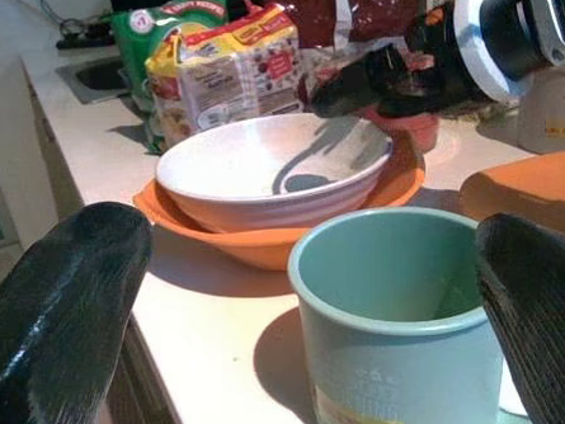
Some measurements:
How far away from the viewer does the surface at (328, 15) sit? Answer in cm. Depth: 53.1 cm.
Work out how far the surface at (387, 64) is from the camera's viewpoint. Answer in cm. That's 30.0 cm.
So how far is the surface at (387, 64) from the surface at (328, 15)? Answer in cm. 25.9 cm
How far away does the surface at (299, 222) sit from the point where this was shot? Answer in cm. Around 30.6 cm.
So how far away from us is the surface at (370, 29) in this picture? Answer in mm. The camera is 544 mm from the surface at (370, 29).
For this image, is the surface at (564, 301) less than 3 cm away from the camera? No.
